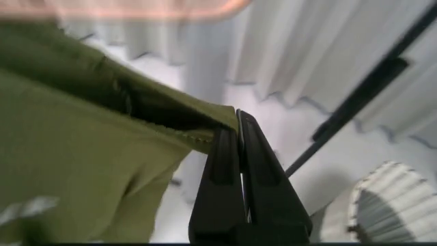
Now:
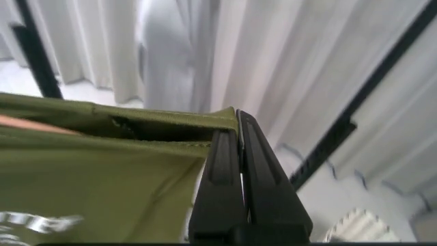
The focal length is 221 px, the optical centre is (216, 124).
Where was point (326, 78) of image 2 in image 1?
[361, 18]
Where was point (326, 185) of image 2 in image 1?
[351, 138]
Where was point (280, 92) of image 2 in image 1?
[305, 38]
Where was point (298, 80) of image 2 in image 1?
[327, 23]
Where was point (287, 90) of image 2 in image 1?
[313, 36]
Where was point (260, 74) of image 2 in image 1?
[283, 17]
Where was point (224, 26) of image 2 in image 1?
out of view
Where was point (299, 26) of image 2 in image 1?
out of view
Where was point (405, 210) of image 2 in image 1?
[434, 163]
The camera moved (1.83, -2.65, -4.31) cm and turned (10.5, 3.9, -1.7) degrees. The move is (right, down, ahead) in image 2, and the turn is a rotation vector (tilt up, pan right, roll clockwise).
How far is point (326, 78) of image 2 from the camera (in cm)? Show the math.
Match in image 1: (361, 18)
Lens distortion: small
Corrected for the turn = (361, 18) rotated by (-10.5, -3.9, 1.7) degrees = (334, 71)
Parallax in x = 334 - 326 = 8 px, too small to triangulate
Estimated depth ≈ 101.2 cm
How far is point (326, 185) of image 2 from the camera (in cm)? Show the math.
Match in image 1: (351, 138)
Lens distortion: small
Corrected for the turn = (351, 138) rotated by (-10.5, -3.9, 1.7) degrees = (334, 182)
Parallax in x = 334 - 326 = 8 px, too small to triangulate
Estimated depth ≈ 130.6 cm
